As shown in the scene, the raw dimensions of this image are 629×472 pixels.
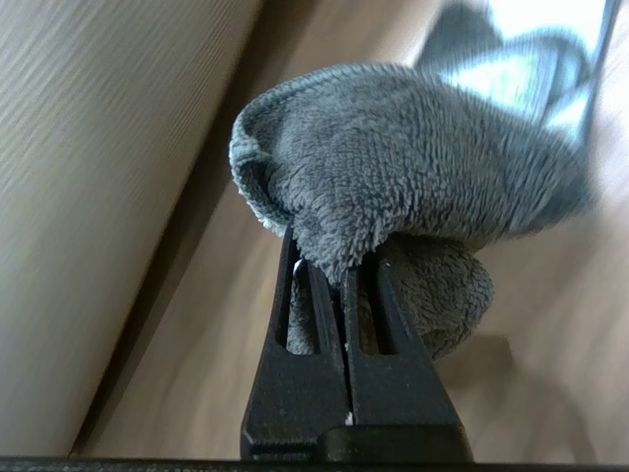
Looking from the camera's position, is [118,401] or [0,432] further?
[118,401]

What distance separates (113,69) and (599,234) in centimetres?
22.2

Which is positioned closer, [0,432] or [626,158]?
[626,158]

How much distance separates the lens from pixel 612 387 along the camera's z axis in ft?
0.585

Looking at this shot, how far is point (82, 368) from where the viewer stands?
311 mm

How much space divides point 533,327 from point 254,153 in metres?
0.152

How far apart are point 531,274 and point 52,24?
0.753ft

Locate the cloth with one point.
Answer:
(398, 170)

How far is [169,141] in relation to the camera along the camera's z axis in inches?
9.17

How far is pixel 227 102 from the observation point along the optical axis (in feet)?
0.903

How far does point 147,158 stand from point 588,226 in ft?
0.701

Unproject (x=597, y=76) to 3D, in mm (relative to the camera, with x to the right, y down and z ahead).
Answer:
(110, -62, 170)

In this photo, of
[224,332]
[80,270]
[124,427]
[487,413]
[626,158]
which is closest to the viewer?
[626,158]

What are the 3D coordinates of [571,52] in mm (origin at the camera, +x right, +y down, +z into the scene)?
(102, -74, 175)

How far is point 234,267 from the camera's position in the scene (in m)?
0.295

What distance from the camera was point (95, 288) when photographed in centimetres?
26.7

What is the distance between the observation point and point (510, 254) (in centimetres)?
19.3

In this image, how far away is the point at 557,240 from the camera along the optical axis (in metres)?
0.183
